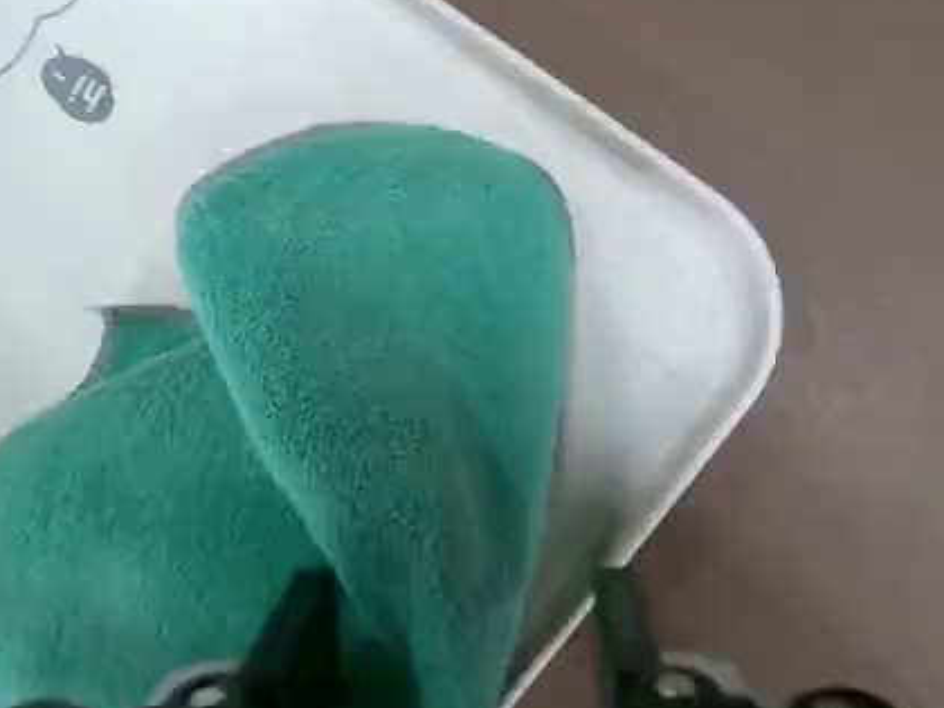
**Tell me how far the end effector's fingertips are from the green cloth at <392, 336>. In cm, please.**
5.1 cm.

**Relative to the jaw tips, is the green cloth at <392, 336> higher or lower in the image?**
Higher.

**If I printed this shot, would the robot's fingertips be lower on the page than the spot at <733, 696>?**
No.

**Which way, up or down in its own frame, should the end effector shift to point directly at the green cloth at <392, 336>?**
Up.

